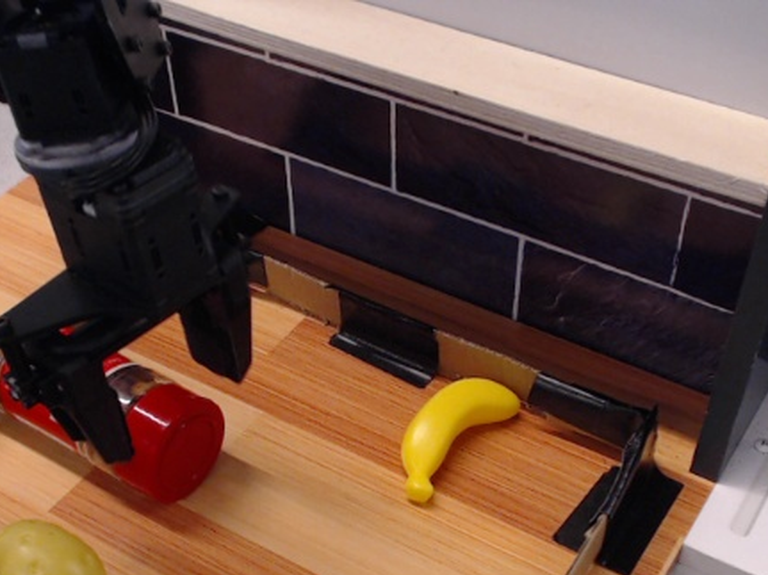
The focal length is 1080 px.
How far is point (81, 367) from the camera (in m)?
0.34
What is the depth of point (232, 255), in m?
0.38
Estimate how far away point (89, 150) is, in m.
0.32
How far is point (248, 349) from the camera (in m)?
0.40
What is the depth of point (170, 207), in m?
0.32
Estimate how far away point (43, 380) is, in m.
0.34
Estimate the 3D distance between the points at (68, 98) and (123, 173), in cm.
2.6
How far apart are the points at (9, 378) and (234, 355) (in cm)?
8.5
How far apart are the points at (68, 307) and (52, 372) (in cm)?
2.2
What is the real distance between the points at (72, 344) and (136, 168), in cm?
7.2
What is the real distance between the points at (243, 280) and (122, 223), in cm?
7.7
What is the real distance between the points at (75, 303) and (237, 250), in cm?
6.5
